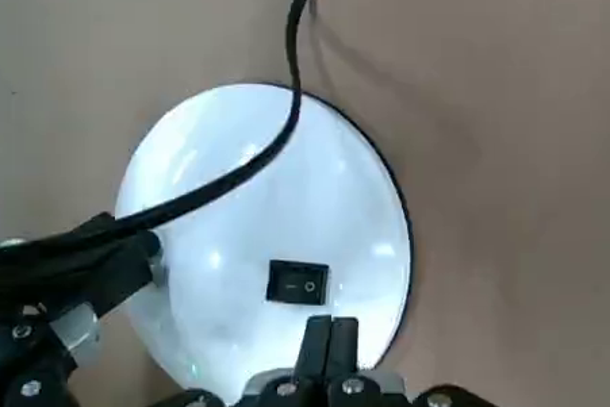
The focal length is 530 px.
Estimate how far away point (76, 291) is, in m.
0.181
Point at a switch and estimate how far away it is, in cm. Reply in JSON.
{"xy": [296, 281], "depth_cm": 20.3}
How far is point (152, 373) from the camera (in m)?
0.247
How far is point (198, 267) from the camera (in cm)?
21.8
